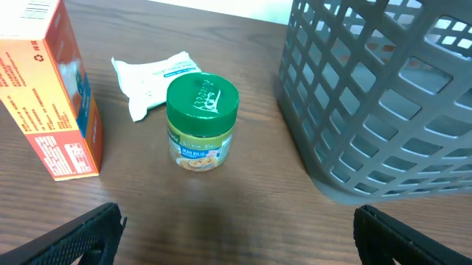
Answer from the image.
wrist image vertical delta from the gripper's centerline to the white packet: Up 0.3 inches
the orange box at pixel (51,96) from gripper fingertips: 6.0 inches
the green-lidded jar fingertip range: 4.5 inches
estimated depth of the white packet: 11.6 inches
